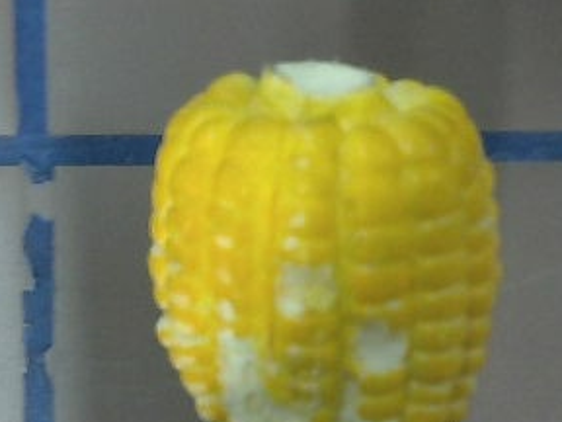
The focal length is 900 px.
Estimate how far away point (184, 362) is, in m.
0.134
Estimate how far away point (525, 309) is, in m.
0.327
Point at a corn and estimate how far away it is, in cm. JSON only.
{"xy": [326, 215], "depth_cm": 11.9}
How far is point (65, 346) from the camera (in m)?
0.317
